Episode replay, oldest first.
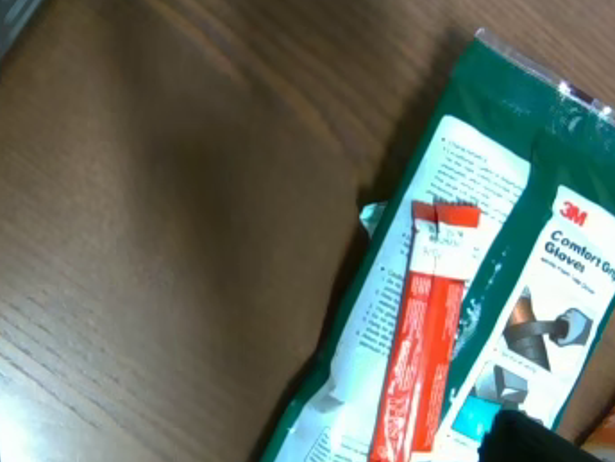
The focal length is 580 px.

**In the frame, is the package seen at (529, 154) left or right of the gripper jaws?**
right

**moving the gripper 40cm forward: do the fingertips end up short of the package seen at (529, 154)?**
No.

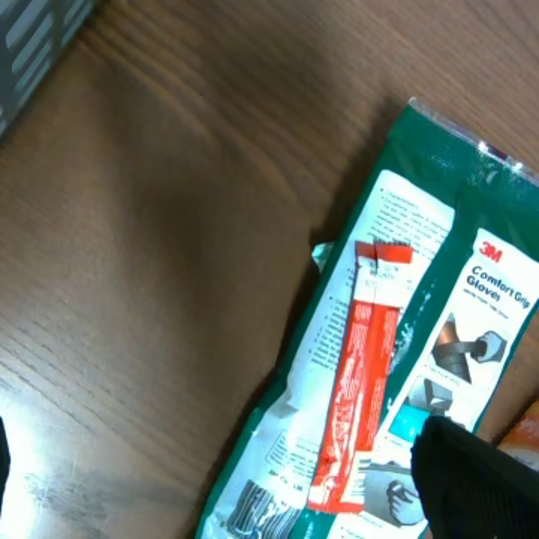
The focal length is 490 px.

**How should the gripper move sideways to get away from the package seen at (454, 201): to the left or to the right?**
left

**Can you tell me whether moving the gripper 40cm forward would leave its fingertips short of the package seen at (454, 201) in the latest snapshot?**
No.

